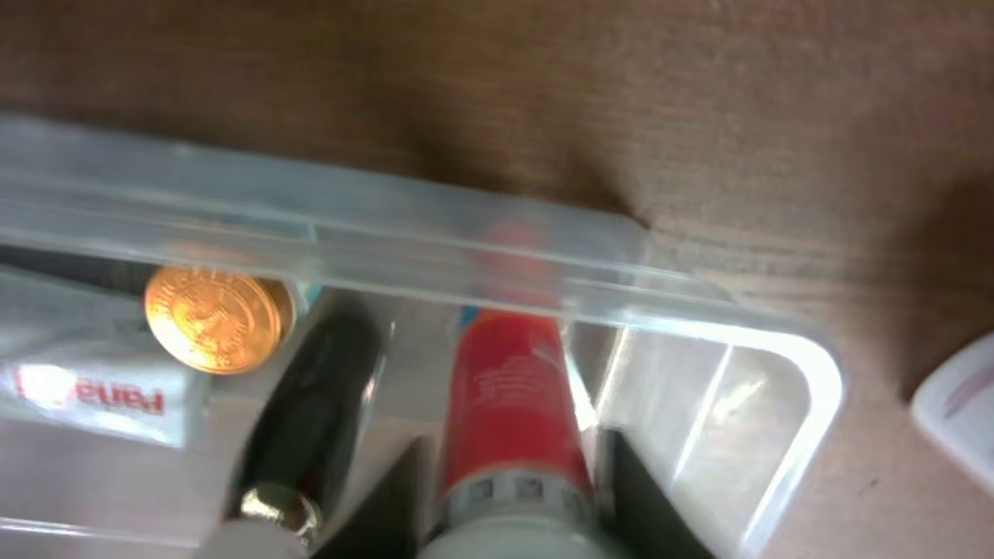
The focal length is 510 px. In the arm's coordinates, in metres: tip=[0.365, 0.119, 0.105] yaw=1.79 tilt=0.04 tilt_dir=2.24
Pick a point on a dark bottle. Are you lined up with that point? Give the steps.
Dark bottle: pixel (288, 483)
Going straight down, the gripper lands at: (483, 250)
Gap right in the picture ≈ -0.056 m
Gap up in the picture ≈ -0.038 m
Picture right, in the arm's axes = (cos(yaw), sin(yaw)) = (cos(1.79), sin(1.79)) = (-0.217, 0.976)
Picture up, in the arm's axes = (-sin(yaw), cos(yaw)) = (-0.976, -0.217)
Move = gap right × picture right + gap up × picture up = -0.056 × (-0.217, 0.976) + (-0.038) × (-0.976, -0.217) = (0.049, -0.046) m
Target = tip + move = (0.365, 0.119) + (0.049, -0.046) = (0.414, 0.073) m
Length of the move = √(0.049² + (-0.046)²) = 0.067 m
Lined up (within 0.02 m)? 0.067 ≥ 0.02, so no
